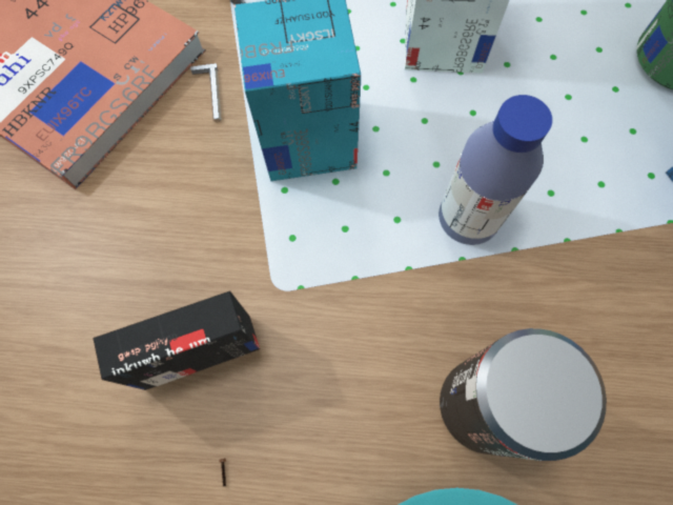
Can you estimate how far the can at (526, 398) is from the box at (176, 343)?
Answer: 0.202 meters
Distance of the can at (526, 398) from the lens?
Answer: 0.271 meters
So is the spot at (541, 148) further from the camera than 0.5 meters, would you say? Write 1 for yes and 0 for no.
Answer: 0
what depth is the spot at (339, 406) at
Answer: 0.389 meters
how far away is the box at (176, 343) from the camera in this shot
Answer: 0.328 meters
